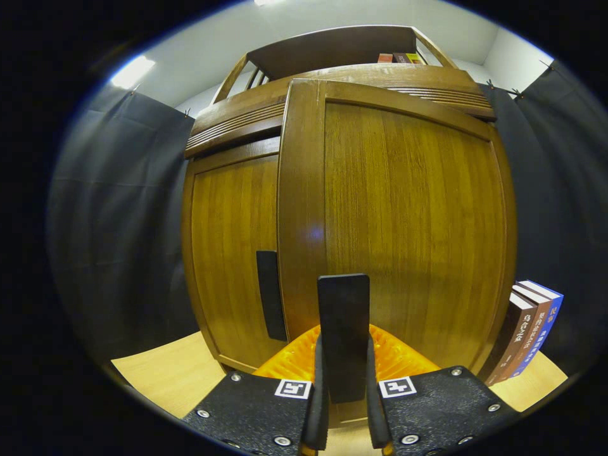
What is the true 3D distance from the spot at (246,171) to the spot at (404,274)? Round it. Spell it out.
twenty-eight centimetres
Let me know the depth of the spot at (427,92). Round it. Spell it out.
nineteen centimetres
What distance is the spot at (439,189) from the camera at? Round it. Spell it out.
seventeen centimetres
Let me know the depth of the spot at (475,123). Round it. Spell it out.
sixteen centimetres
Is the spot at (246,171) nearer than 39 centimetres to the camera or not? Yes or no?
yes
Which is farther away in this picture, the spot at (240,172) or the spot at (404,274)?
the spot at (240,172)
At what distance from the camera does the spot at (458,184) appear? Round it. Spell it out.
seventeen centimetres
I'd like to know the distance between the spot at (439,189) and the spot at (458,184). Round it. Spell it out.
three centimetres
